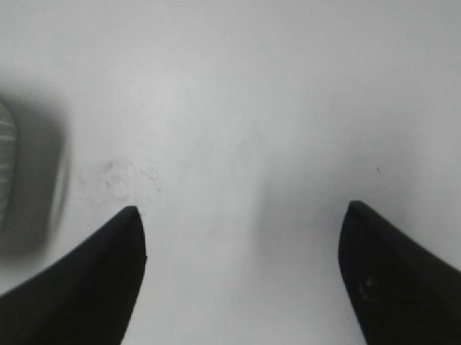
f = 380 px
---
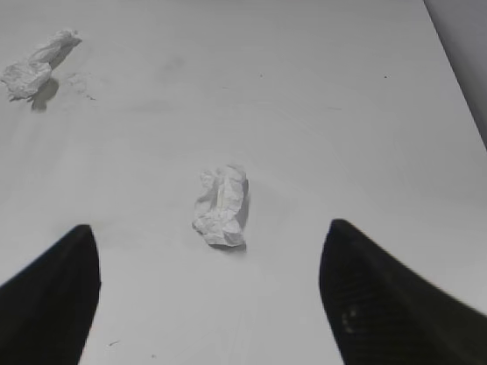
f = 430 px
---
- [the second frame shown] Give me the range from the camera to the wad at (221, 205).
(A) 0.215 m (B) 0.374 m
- B
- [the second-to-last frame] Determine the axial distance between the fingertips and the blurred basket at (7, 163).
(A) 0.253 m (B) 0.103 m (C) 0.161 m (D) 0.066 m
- C
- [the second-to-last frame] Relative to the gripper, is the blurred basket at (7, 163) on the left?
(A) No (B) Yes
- B
